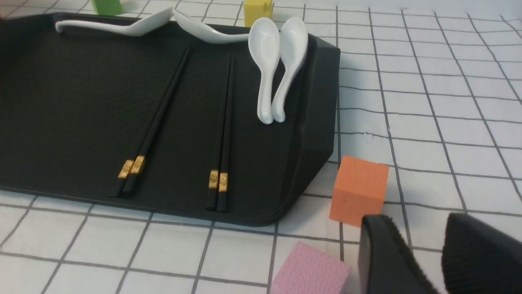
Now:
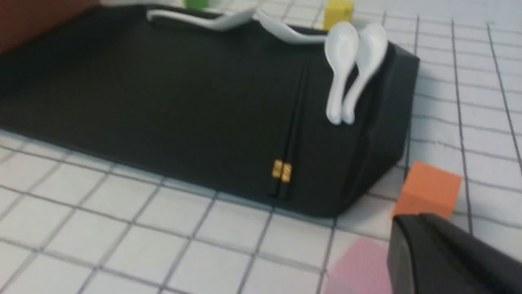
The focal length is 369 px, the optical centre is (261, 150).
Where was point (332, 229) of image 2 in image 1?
[275, 236]
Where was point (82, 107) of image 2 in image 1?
out of view
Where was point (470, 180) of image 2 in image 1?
[399, 168]
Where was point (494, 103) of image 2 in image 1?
[414, 87]
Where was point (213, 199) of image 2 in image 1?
[147, 222]
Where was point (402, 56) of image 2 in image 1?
[323, 49]
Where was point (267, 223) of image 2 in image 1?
[207, 240]
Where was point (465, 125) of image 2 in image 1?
[389, 113]
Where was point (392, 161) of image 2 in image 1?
[325, 157]
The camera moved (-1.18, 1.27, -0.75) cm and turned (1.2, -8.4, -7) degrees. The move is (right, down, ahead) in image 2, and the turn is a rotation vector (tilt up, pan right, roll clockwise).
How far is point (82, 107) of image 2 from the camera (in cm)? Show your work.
In image 1: out of view, so can't triangulate
Estimated depth ≈ 38.2 cm
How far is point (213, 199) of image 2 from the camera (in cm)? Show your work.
In image 1: (147, 222)
Lens distortion: small
Corrected for the turn = (147, 222) rotated by (-1.2, 8.4, 7) degrees = (196, 217)
Shift in y = 217 - 199 = 18 px
Pixels from centre = 217 - 150 = 67 px
Depth = (focal length · move down - pixels from centre · move ahead) / shift = (369 · 1.27 - 67 · (-0.75)) / 18 = (468.63 - (-50.25)) / 18 = 518.88 / 18 = 28.8 cm
